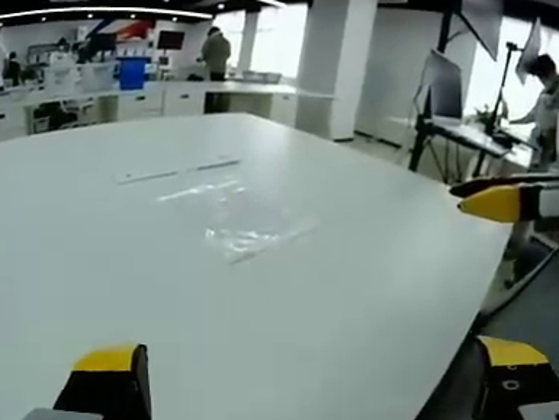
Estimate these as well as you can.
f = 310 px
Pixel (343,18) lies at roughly 393.2 cm from the camera.
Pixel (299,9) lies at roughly 488.6 cm from the camera.
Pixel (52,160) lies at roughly 60.3 cm from the camera.
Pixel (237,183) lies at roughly 59.5 cm from the camera.
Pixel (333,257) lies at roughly 40.1 cm from the camera.
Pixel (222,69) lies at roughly 423.1 cm from the camera.
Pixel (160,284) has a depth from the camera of 31.3 cm.
